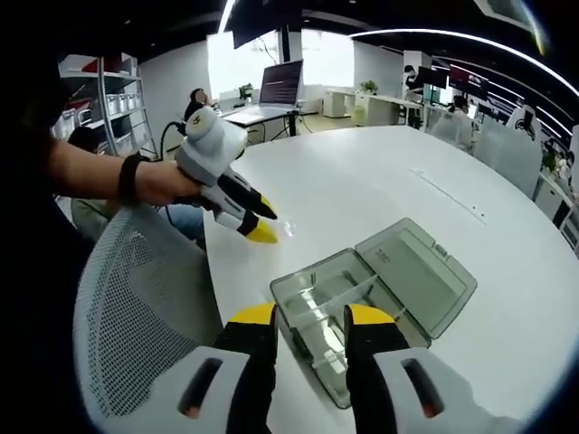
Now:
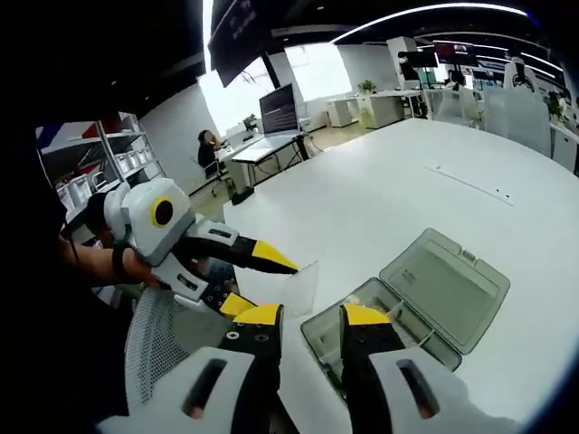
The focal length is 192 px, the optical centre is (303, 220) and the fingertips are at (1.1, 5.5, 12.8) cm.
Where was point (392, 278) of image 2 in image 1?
[366, 254]
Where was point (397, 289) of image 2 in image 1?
[371, 265]
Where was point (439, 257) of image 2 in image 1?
[410, 247]
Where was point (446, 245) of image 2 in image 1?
[421, 236]
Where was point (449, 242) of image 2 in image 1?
[424, 234]
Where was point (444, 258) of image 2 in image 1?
[415, 249]
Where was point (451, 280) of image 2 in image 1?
[422, 269]
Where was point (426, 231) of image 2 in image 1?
[404, 220]
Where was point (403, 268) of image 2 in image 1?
[378, 248]
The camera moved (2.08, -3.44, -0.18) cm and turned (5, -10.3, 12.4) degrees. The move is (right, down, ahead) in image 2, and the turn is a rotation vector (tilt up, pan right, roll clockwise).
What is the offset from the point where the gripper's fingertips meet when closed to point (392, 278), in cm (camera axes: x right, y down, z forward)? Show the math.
Same point in image 1: (366, 254)
Lens distortion: too large to triangulate
Depth ≈ 22.5 cm
Right of the camera ≈ 11.7 cm
Down from the camera ≈ 7.7 cm
Offset = (right, down, depth) − fingertips = (11.7, 7.7, 22.5) − (1.1, 5.5, 12.8) = (10.6, 2.2, 9.7) cm
Between the fingers? no
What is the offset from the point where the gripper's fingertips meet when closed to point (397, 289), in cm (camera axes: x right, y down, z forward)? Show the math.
Same point in image 1: (371, 265)
Lens distortion: too large to triangulate
Depth ≈ 21.1 cm
Right of the camera ≈ 11.9 cm
Down from the camera ≈ 8.8 cm
Offset = (right, down, depth) − fingertips = (11.9, 8.8, 21.1) − (1.1, 5.5, 12.8) = (10.8, 3.3, 8.3) cm
Between the fingers? no
